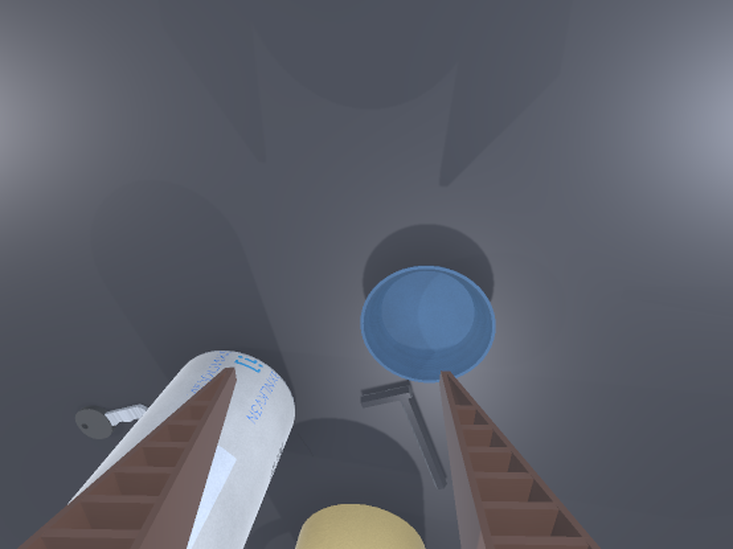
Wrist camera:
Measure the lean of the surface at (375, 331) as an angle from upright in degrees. 28
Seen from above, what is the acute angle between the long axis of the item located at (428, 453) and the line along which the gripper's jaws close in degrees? 69
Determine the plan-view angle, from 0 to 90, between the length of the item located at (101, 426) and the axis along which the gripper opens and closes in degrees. 21
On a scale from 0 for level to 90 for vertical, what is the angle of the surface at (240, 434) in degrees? 90
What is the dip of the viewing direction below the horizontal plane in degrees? 65
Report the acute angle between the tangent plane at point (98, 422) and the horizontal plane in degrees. 0
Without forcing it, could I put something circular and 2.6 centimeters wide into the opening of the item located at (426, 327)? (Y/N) Y
